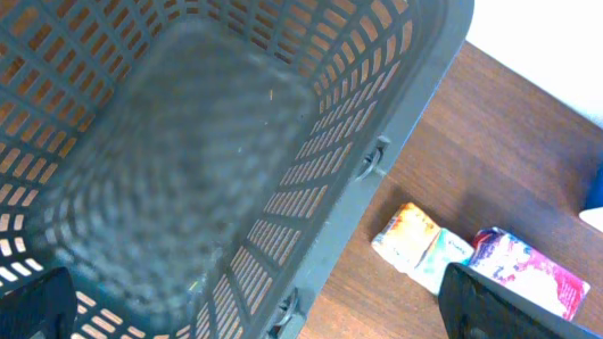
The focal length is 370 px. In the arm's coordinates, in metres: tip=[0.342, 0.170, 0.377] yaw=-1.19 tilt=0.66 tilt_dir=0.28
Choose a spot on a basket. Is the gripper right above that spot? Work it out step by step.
Basket: pixel (159, 98)
Spot straight below the gripper: (235, 242)
Gap right in the picture ≈ -0.103 m
Gap up in the picture ≈ 0.181 m
Picture right, in the arm's axes = (cos(yaw), sin(yaw)) = (cos(-1.19), sin(-1.19)) = (0.372, -0.928)
Picture up, in the arm's axes = (-sin(yaw), cos(yaw)) = (0.928, 0.372)
Move = gap right · picture right + gap up · picture up = -0.103 · (0.372, -0.928) + 0.181 · (0.928, 0.372) = (0.130, 0.163) m
Goal = tip + move = (0.342, 0.170) + (0.130, 0.163) = (0.472, 0.333) m
Length of the move = √(0.130² + 0.163²) = 0.208 m
Lined up (within 0.02 m)? 0.208 ≥ 0.02, so no
